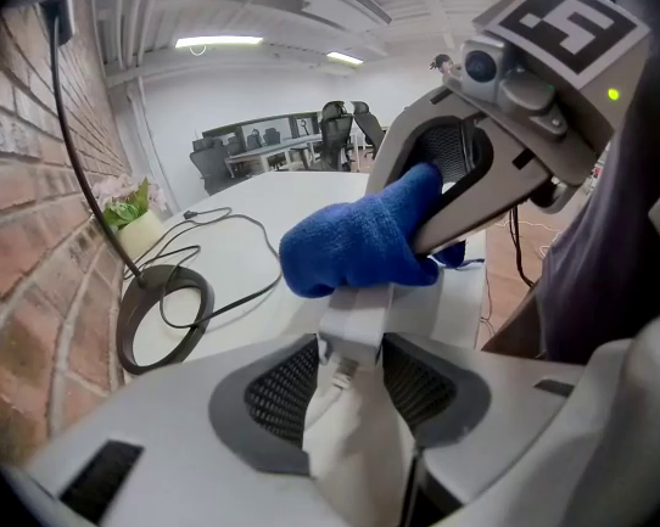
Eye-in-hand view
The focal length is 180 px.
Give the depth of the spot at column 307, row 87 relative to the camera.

Approx. 344.4 cm

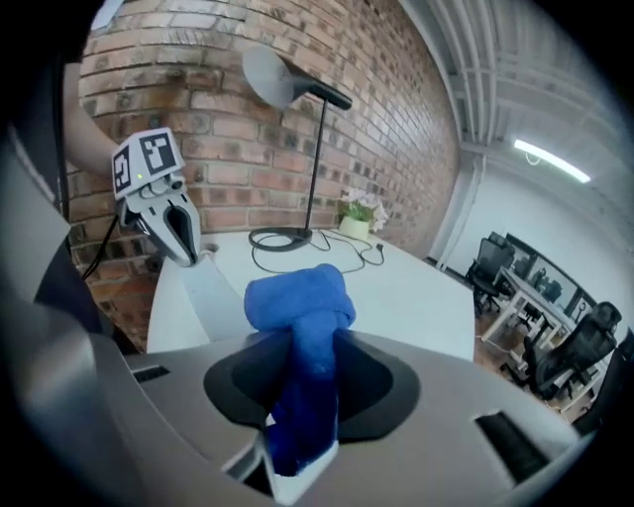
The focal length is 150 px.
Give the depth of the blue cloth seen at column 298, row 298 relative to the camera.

Approx. 10.4 cm

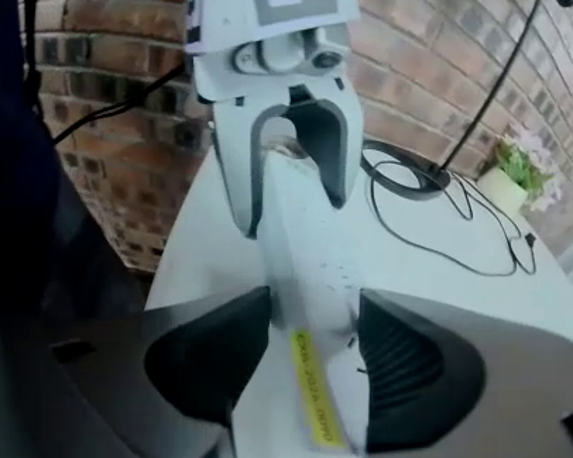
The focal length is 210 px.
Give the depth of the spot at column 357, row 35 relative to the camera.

Approx. 21.6 cm

